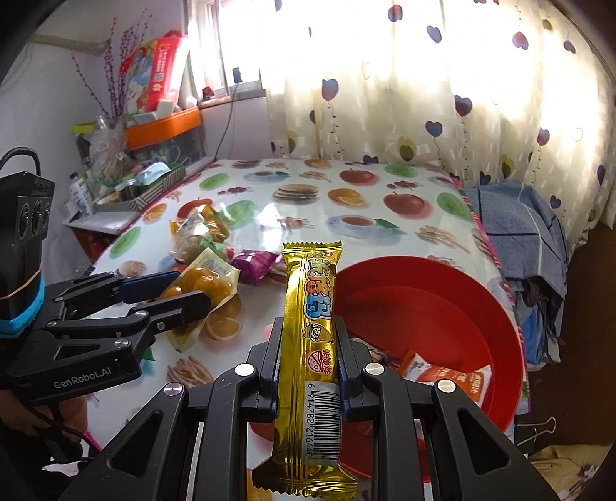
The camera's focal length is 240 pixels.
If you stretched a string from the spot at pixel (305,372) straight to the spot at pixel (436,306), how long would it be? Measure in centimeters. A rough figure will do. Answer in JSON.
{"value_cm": 22}
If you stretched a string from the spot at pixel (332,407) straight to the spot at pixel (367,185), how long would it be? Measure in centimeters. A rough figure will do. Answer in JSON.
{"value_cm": 48}
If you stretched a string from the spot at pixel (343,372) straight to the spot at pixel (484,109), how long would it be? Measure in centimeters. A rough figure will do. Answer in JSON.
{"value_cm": 72}
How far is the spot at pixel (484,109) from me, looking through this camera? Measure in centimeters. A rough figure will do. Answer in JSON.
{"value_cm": 40}
